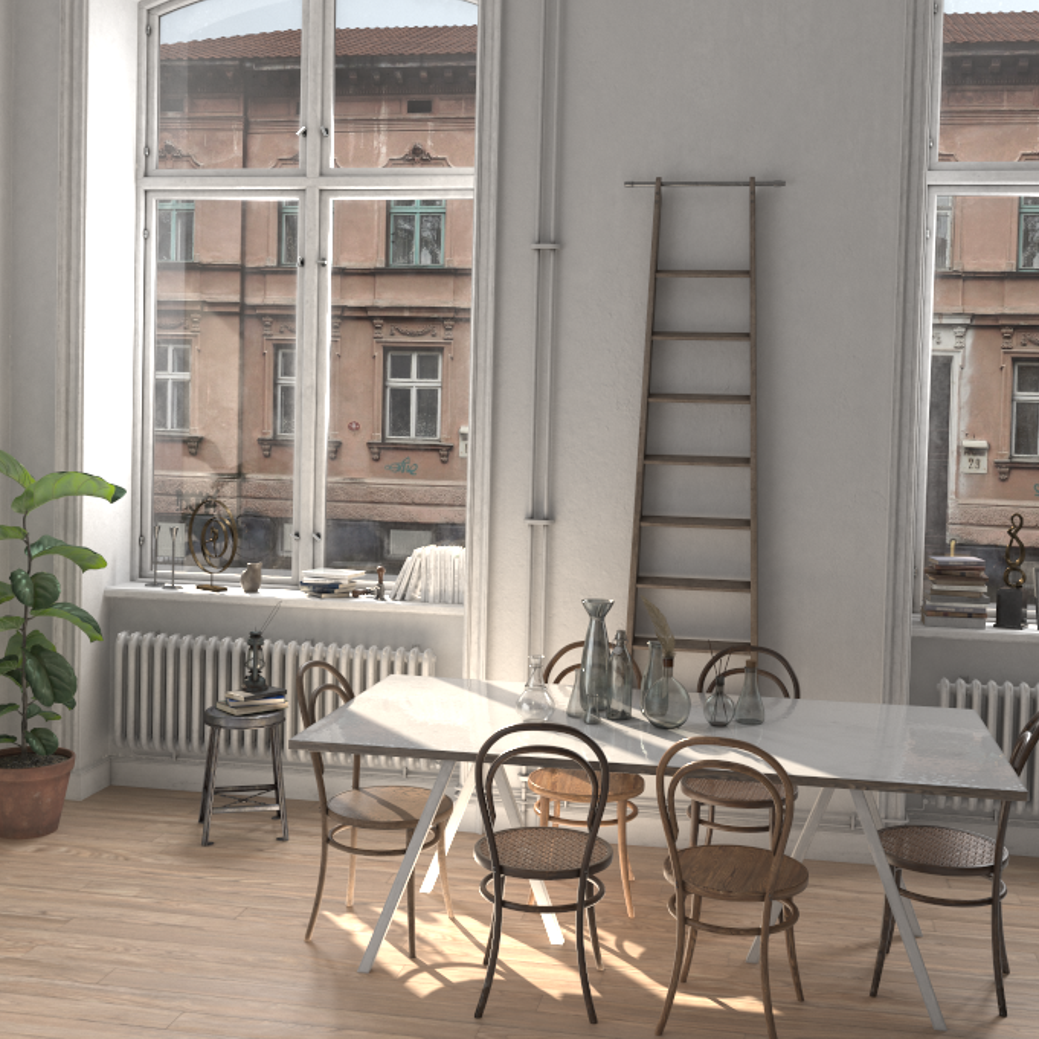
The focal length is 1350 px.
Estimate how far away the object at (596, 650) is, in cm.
474.5
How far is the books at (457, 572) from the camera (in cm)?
619.4
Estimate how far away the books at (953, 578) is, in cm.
580.0
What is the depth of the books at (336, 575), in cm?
628.7
